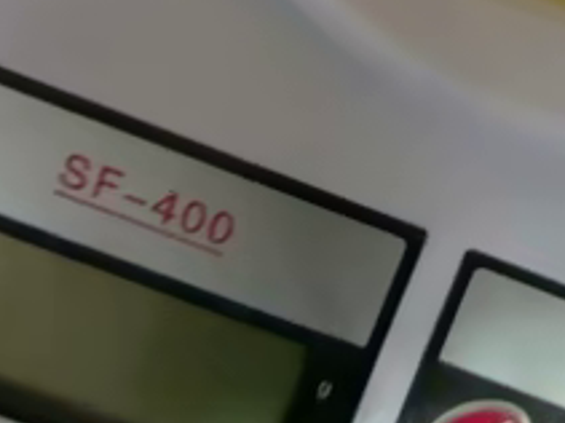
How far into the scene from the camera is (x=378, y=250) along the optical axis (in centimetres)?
11.1

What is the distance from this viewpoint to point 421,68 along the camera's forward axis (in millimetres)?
99

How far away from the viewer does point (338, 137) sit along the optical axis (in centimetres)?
11.0

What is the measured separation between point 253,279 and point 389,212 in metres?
0.019

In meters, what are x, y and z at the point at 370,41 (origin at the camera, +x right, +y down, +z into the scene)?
(0.010, -0.020, 0.101)

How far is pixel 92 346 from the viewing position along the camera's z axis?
11.6 centimetres

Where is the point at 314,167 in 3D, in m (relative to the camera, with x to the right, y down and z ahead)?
(0.004, -0.006, 0.110)

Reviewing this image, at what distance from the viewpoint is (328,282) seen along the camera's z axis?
0.112 m

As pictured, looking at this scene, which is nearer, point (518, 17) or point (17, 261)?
point (518, 17)

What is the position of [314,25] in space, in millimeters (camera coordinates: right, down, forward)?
(4, -23, 108)

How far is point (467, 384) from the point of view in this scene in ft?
0.367

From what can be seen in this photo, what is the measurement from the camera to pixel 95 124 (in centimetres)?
11.3

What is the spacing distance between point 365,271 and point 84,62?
0.142 feet

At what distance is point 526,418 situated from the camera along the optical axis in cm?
11.2

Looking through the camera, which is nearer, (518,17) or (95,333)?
(518,17)

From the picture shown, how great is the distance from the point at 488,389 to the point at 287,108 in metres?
0.045

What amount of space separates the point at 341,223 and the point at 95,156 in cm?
3.2

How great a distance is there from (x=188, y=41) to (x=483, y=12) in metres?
0.037

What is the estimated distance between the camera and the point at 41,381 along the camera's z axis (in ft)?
0.386
